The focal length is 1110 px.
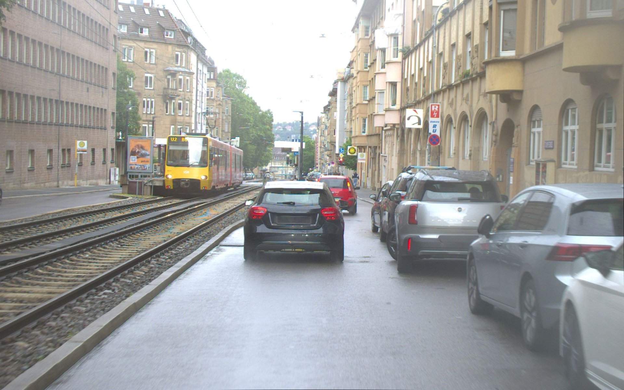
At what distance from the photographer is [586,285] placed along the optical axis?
7739mm

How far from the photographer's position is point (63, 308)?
12162 millimetres

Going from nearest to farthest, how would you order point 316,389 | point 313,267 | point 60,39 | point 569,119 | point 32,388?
point 32,388 → point 316,389 → point 313,267 → point 569,119 → point 60,39

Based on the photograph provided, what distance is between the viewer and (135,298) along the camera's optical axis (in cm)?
1284

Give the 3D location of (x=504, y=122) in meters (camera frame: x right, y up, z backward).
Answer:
(6.54, 2.29, -37.38)

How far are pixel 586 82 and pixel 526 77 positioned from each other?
6403 millimetres

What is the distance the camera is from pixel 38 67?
6647cm

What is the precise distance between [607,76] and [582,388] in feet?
59.7

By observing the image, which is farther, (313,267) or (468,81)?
(468,81)

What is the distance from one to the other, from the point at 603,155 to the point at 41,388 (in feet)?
65.1

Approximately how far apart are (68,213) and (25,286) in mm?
20684

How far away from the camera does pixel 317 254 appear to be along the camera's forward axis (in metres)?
18.8

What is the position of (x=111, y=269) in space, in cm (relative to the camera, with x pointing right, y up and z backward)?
(-320, -125, -1800)

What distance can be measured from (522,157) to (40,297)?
22143 millimetres

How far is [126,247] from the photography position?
22.8 m

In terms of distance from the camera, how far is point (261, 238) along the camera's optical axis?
18.6m

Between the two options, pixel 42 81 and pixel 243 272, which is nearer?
pixel 243 272

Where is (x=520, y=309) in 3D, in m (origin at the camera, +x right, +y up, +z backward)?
(1.96, -1.10, -10.37)

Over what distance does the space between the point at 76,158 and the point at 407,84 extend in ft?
77.8

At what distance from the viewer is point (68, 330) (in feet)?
35.4

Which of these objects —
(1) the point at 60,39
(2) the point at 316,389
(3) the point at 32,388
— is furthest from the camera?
(1) the point at 60,39

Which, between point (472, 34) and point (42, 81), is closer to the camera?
point (472, 34)

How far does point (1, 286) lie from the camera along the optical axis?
14.8 meters
